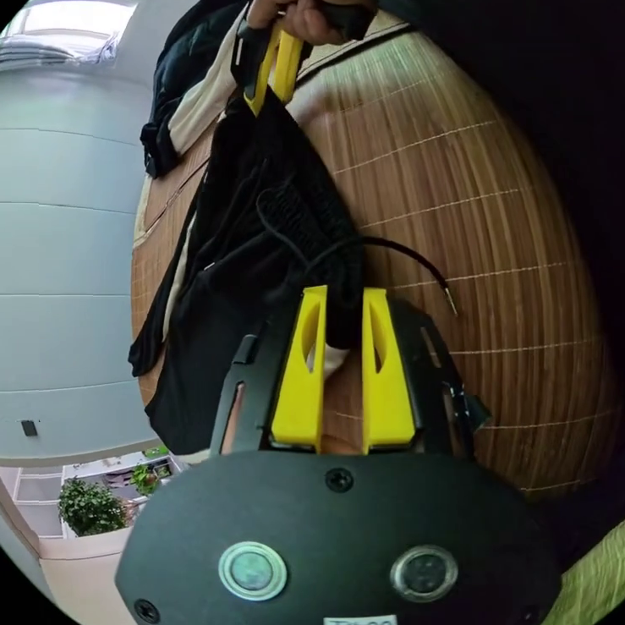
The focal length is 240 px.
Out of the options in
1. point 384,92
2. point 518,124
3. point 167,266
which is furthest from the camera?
point 167,266

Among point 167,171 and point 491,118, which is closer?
point 491,118

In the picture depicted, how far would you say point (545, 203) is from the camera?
4.21 inches

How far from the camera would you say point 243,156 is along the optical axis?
28.1 cm

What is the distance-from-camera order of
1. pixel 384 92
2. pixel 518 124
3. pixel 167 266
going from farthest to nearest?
pixel 167 266 > pixel 384 92 > pixel 518 124

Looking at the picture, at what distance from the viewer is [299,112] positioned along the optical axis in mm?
242

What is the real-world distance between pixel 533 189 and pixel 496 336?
11.7cm

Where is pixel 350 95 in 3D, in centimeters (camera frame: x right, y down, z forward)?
(3.5, -24.1, 19.4)

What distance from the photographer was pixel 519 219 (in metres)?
0.122

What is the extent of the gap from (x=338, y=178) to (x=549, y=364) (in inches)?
9.90

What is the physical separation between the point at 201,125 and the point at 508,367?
679 millimetres

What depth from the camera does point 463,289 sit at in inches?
6.18

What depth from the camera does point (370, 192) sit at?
195 mm

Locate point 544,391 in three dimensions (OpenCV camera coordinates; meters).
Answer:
(0.173, 0.066, 0.121)

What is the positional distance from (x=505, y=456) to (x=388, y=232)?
0.224 meters

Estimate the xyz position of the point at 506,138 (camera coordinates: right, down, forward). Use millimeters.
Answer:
(150, -136, 114)

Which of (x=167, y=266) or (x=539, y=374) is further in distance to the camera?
(x=167, y=266)

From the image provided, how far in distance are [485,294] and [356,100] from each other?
0.238 meters

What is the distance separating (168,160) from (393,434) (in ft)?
2.485

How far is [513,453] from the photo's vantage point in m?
0.135

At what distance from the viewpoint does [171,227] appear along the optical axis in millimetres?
534

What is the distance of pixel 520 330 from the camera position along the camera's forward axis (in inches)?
5.20
